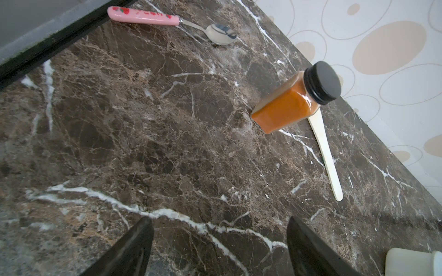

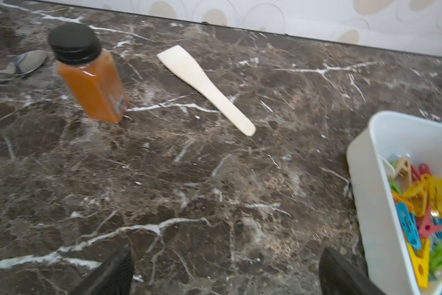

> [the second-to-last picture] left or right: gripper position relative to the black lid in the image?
left
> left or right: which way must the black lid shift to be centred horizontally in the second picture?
right
